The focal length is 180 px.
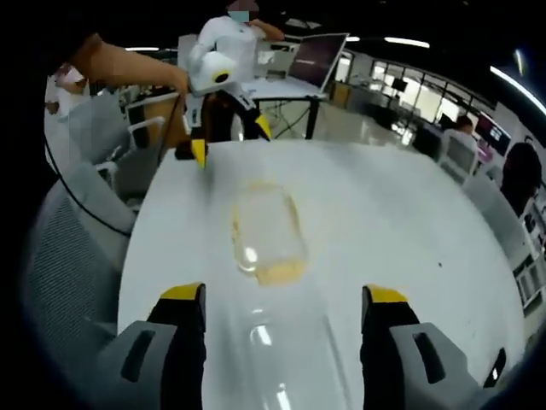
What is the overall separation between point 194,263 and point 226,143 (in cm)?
37.8

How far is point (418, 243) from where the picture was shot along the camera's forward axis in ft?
0.949

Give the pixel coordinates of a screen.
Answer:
[320, 60]

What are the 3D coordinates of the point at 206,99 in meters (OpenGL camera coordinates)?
(-0.122, 0.180, -0.242)

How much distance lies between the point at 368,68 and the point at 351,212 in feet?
18.638

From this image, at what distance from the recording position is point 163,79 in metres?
0.221

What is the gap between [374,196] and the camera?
0.379m

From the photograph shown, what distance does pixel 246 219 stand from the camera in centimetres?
29.7

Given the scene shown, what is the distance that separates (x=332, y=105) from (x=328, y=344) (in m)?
5.207

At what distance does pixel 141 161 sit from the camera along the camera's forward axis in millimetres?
837

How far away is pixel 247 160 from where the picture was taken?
429 mm

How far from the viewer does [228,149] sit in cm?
46.0

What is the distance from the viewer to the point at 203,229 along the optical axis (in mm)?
274

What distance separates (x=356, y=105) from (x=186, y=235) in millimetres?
5102

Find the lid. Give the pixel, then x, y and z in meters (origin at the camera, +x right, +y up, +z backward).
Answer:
(267,231), at (-0.020, -0.036, -0.285)

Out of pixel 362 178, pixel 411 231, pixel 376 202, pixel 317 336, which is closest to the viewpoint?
pixel 317 336

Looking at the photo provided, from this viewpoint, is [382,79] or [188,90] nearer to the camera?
[188,90]

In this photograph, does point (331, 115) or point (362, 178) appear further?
point (331, 115)

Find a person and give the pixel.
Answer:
(235, 38)

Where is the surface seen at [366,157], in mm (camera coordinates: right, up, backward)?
(279, 163, -522)
